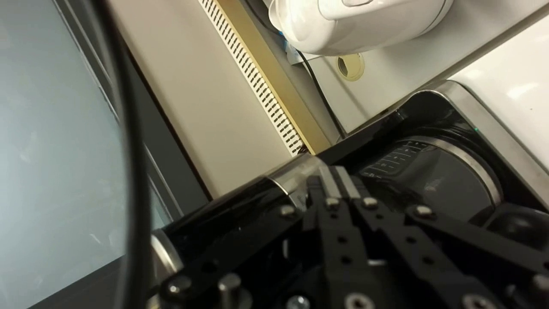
Query: How far is pixel (415, 274) to pixel (391, 234), in m? Roughly is fine.
Result: about 0.02 meters
Query: In this picture, how far from the camera is pixel (377, 164), in m? Roughly is fine.
Result: about 0.31 meters
Query: Can you tell if pixel (415, 274) is closer to the camera than pixel (227, 56)? (yes/no)
Result: yes
Query: Estimate the camera's range to pixel (391, 234). In m, please. Roughly is fine.
Result: about 0.10 meters
Query: Depth of pixel (441, 195) from the viewer, in m? Roughly is fine.
Result: about 0.31 meters
Query: Compare the depth of pixel (285, 52) and pixel (198, 290). Which is farther?
Result: pixel (285, 52)
